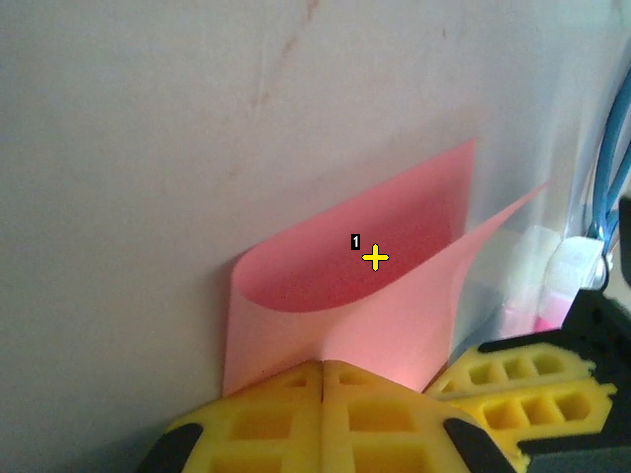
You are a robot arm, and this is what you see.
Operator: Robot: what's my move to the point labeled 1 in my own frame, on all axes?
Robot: The three-part move needed to put the fingertips on the point labeled 1 is 13 mm right, 25 mm up and 17 mm forward.
